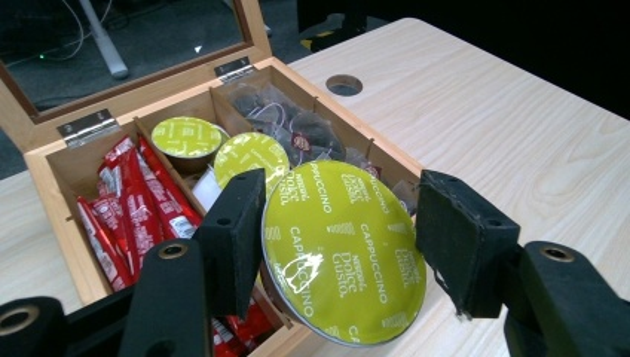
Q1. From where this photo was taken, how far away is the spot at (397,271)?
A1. about 0.092 meters

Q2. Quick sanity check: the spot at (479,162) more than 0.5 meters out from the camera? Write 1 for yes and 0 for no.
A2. 0

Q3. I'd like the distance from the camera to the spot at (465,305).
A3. about 0.078 meters

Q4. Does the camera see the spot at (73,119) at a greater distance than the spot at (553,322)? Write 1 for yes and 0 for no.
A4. 1

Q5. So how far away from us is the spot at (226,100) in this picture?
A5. about 0.289 meters

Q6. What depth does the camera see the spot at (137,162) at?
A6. about 0.227 meters

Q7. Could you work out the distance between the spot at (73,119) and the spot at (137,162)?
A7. about 0.075 meters

